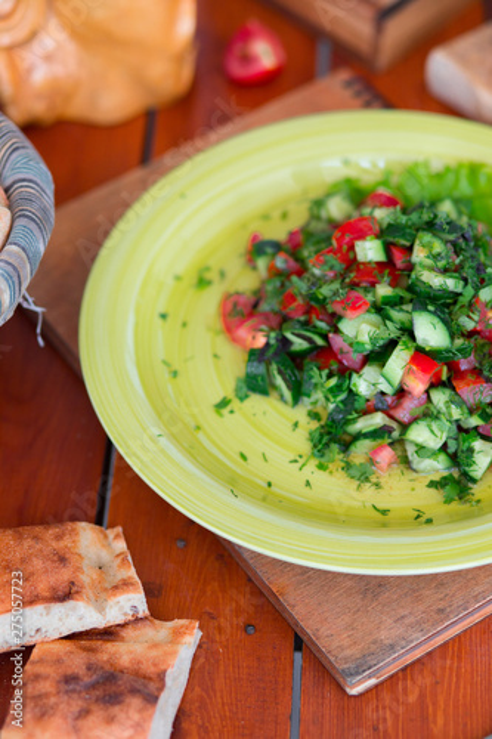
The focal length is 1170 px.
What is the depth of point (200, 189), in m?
0.792
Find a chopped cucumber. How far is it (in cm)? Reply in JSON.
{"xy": [371, 424], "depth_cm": 67.7}
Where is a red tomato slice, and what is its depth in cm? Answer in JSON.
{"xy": [254, 55], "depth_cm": 90.6}
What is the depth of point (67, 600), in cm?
63.0
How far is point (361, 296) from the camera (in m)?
0.686
